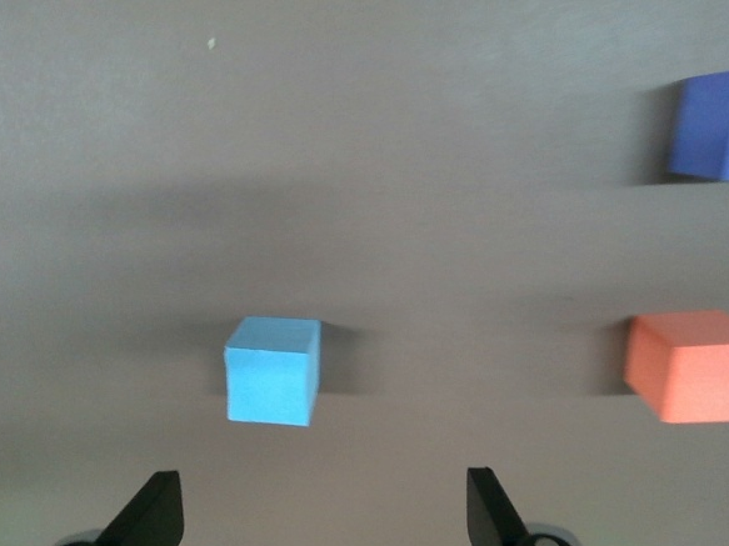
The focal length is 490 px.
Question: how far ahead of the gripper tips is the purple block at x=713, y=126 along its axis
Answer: Approximately 5.5 in.

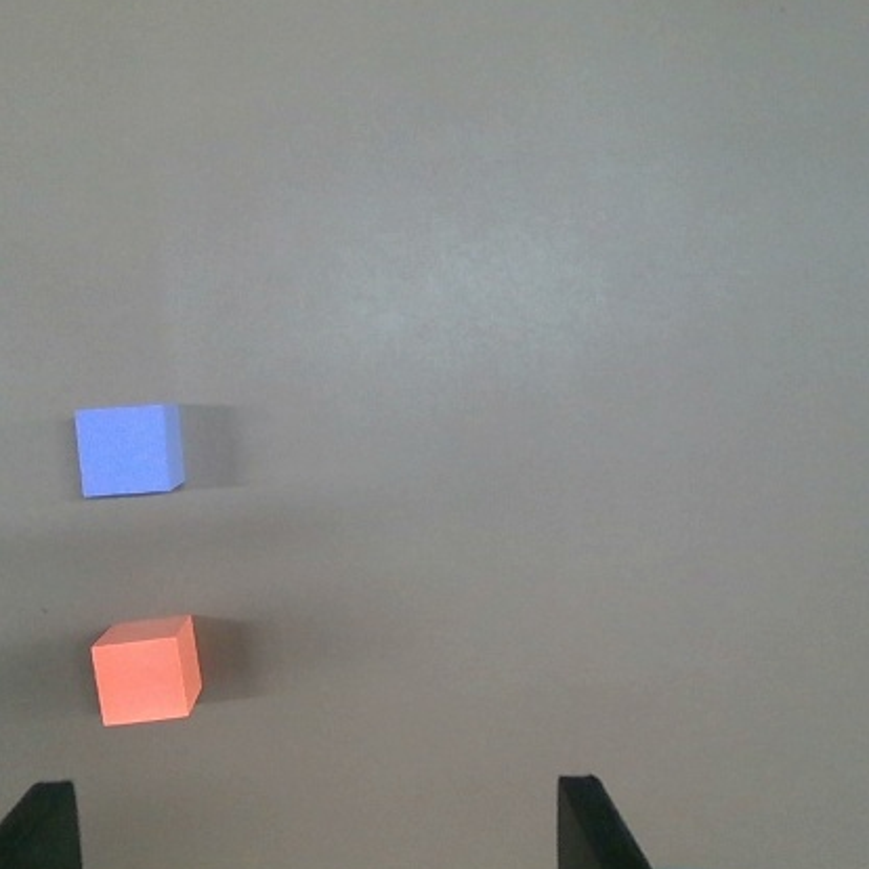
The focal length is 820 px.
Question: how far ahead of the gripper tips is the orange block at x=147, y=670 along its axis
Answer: Approximately 16.0 in.

